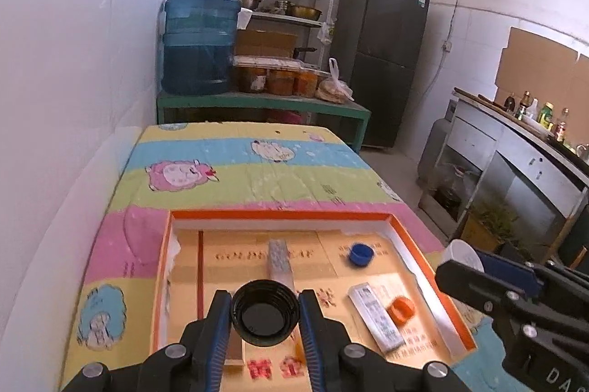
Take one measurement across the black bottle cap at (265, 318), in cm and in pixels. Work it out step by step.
Actual size ≈ 3.1 cm
Edges: (265, 279), (265, 347)
Size in pixels = 347 - 279 = 68 px
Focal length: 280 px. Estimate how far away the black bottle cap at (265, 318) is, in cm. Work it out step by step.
Distance = focal length × actual size / size in pixels = 280 × 3.1 / 68 = 12.8 cm
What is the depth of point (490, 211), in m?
1.082
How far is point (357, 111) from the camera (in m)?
0.983
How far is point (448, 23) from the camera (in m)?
1.371
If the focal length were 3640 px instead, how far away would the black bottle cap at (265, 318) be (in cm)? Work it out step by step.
Distance = focal length × actual size / size in pixels = 3640 × 3.1 / 68 = 165.9 cm
